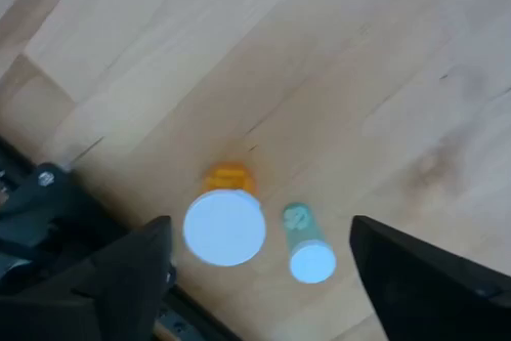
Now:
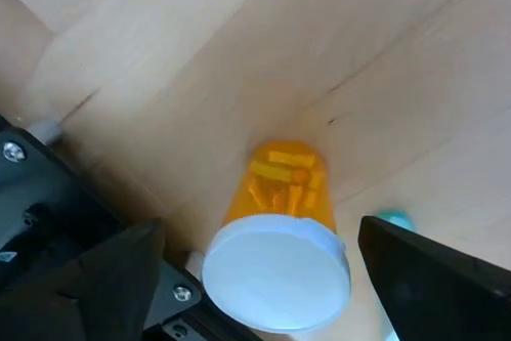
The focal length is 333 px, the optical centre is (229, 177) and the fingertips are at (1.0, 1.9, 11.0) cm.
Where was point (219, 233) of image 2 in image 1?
[191, 205]
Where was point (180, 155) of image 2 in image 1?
[158, 178]
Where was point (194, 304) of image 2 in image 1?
[172, 285]
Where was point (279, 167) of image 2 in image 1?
[225, 178]
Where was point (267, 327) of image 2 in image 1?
[224, 263]
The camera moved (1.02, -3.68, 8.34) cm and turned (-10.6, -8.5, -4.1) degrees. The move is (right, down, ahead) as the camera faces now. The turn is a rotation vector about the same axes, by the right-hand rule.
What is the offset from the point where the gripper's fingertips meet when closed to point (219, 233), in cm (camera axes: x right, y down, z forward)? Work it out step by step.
Same point in image 1: (191, 205)
Lens distortion: small
Without the rotation = (191, 205) rotated by (10.6, 8.5, 4.1) degrees = (241, 142)
Shift in y = 142 - 233 = -91 px
Pixels from centre = 142 - 177 = -35 px
Depth = (focal length * move down - pixels from centre * move ahead) / shift = (333 * (-3.68) - (-35) * 8.34) / (-91) = (-1225.44 - (-291.9)) / (-91) = -933.54 / (-91) = 10.3 cm
Right of the camera = (x - centre x) * depth / focal length = (219 - 229) * 10.3 / 333 = -0.3 cm
Down from the camera = (y - centre y) * depth / focal length = (233 - 177) * 10.3 / 333 = 1.7 cm
From the fingertips = (right, down, depth) - fingertips = (-0.3, 1.7, 10.3) - (1.0, 1.9, 11.0) = (-1.3, -0.2, -0.7) cm
Between the fingers? yes
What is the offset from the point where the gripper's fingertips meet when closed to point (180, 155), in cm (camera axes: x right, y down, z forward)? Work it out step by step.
Same point in image 1: (158, 178)
Lens distortion: small
Without the rotation = (158, 178) rotated by (10.6, 8.5, 4.1) degrees = (210, 113)
Shift in y = 113 - 155 = -42 px
Pixels from centre = 113 - 177 = -64 px
Depth = (focal length * move down - pixels from centre * move ahead) / shift = (333 * (-3.68) - (-64) * 8.34) / (-42) = (-1225.44 - (-533.76)) / (-42) = -691.68 / (-42) = 16.5 cm
Right of the camera = (x - centre x) * depth / focal length = (180 - 229) * 16.5 / 333 = -2.4 cm
Down from the camera = (y - centre y) * depth / focal length = (155 - 177) * 16.5 / 333 = -1.1 cm
From the fingertips = (right, down, depth) - fingertips = (-2.4, -1.1, 16.5) - (1.0, 1.9, 11.0) = (-3.4, -3.0, 5.5) cm
Between the fingers? no
